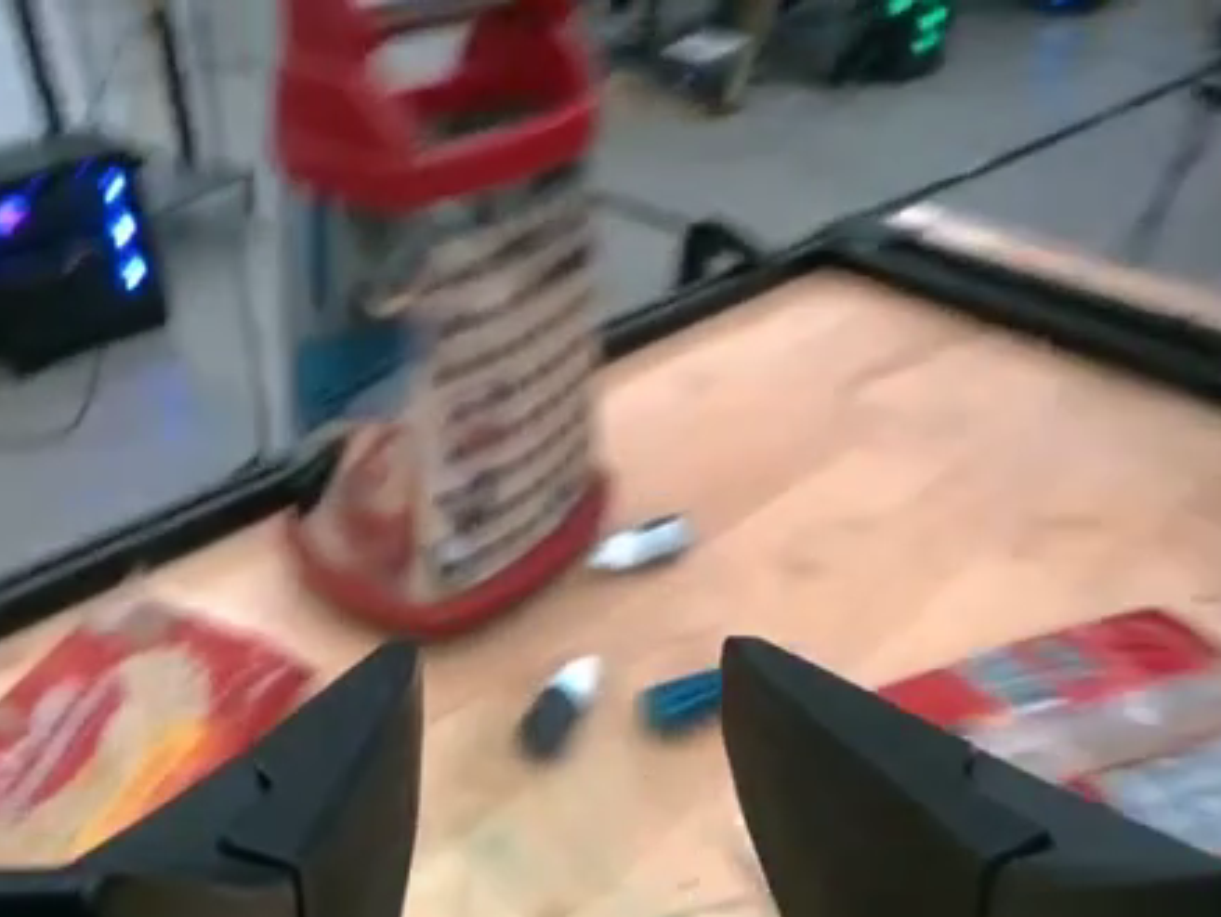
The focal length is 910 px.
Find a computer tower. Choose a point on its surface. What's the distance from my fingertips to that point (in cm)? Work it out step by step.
Where the fingertips would meet: pixel (567, 668), depth ≈ 11.0 cm
Computer tower: pixel (43, 249), depth ≈ 224.9 cm
Forward = object depth - fingertip depth = 224.9 - 11.0 = 213.9 cm
Right of the fingertips ≈ -111.6 cm
Down from the fingertips ≈ -67.5 cm
Straight-line distance = √(forward² + right² + down²) = √(213.9² + (-111.6)² + (-67.5)²) = 250.5 cm
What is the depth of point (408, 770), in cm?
9.2
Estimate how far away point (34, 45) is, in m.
2.61
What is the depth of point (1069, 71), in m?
4.71
